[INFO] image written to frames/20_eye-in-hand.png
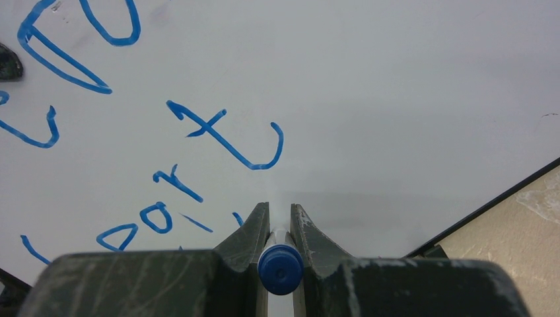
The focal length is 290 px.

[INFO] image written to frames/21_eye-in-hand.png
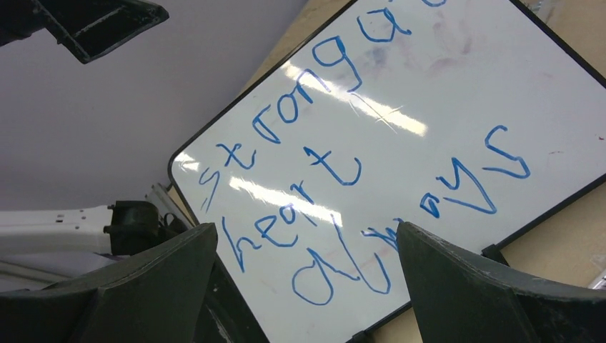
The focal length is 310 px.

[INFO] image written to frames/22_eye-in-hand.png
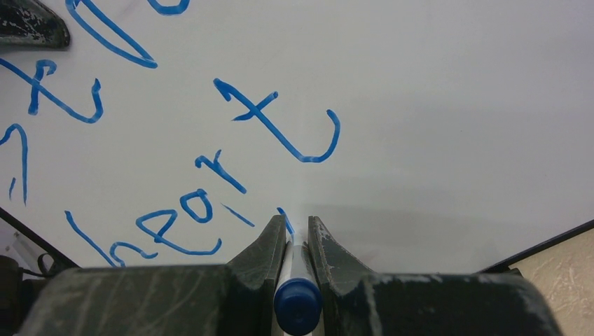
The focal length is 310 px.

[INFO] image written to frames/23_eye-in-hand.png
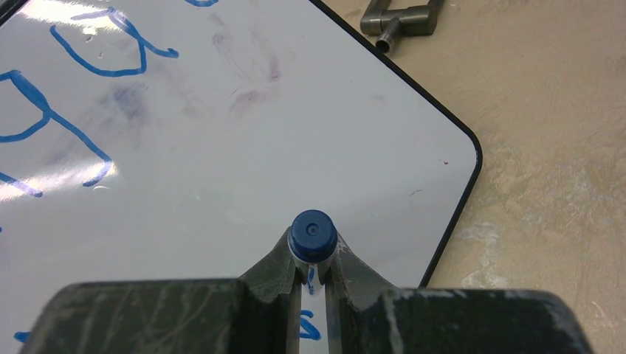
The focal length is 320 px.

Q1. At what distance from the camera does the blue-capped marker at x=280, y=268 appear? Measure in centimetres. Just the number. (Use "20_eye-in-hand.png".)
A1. 8

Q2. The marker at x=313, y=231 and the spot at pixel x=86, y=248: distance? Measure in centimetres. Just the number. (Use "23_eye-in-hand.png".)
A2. 14

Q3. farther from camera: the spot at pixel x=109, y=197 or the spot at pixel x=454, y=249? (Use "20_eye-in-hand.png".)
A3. spot at pixel x=454, y=249

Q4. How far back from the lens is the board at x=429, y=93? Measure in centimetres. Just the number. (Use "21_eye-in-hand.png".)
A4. 31

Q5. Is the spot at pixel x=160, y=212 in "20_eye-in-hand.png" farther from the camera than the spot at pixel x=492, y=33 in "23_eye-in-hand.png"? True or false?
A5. False.

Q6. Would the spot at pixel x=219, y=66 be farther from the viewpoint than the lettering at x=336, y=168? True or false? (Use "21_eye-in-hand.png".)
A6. True.

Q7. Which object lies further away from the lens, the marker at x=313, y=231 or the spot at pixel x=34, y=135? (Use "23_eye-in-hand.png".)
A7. spot at pixel x=34, y=135

